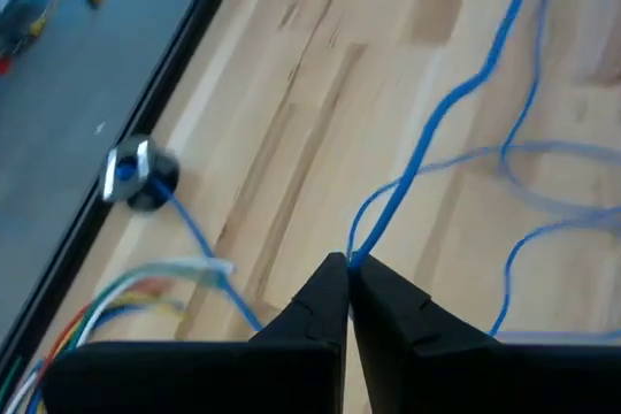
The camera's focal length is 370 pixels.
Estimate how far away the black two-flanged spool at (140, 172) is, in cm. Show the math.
Physical size ~ 7.0 cm
Edge pixels: (106, 162), (176, 184)
Apparent size = sqrt((176 - 106)**2 + (184 - 162)**2) = 73 px
Depth = focal length * physical size / apparent size = 370 * 7.0 / 73 = 35.5 cm
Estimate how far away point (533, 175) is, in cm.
25.4
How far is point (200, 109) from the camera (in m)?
0.390
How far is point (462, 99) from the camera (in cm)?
29.1
